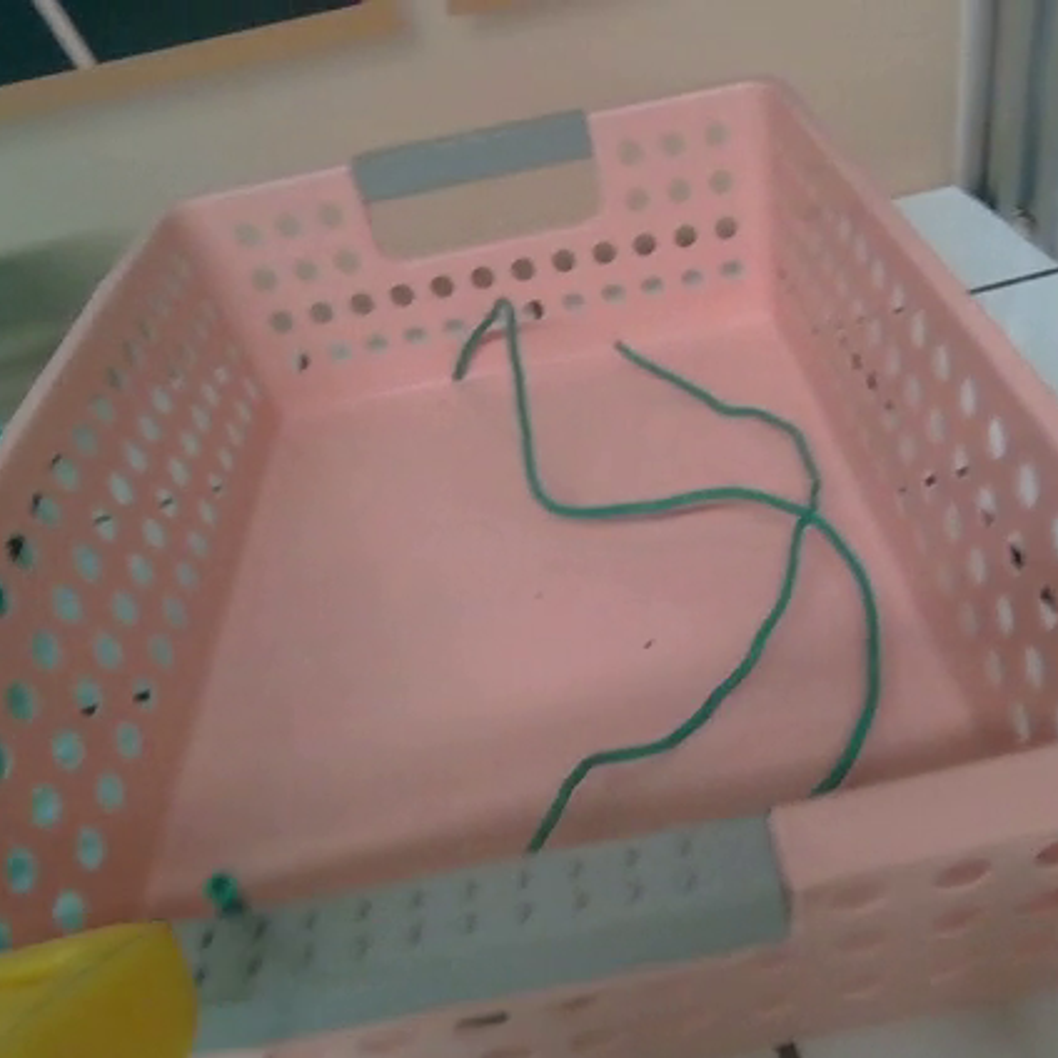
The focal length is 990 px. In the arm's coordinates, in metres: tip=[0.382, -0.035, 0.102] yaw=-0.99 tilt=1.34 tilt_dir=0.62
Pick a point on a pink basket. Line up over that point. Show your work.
Pink basket: at (1051, 677)
Spot straight below the gripper: below the image
Gap right in the image ≈ 0.062 m
Gap up in the image ≈ 0.076 m
Image right, in the arm's axes = (cos(yaw), sin(yaw)) = (cos(-0.99), sin(-0.99)) = (0.549, -0.836)
Image up, in the arm's axes = (-sin(yaw), cos(yaw)) = (0.836, 0.549)
Move = gap right × image right + gap up × image up = 0.062 × (0.549, -0.836) + 0.076 × (0.836, 0.549) = (0.098, -0.010) m
Target = tip + move = (0.382, -0.035) + (0.098, -0.010) = (0.480, -0.045) m
Length of the move = √(0.098² + (-0.010)²) = 0.099 m
Already lined up (within 0.02 m)? 0.099 ≥ 0.02, so no
